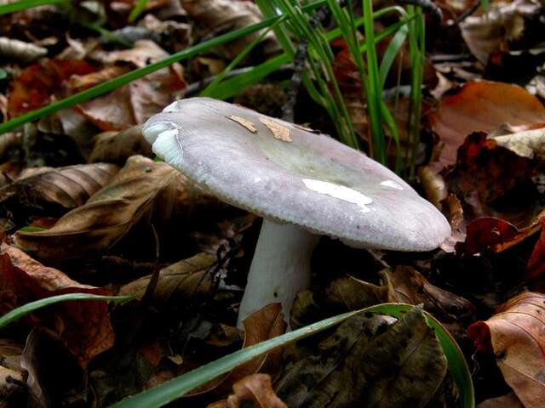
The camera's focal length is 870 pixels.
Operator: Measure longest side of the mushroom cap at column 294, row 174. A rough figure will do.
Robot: approximately 9 centimeters
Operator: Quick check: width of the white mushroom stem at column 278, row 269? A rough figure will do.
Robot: approximately 2 centimeters
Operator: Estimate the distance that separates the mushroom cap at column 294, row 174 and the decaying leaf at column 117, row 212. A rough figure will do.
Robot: approximately 8 centimeters
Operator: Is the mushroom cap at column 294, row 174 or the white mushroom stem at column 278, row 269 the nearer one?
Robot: the mushroom cap
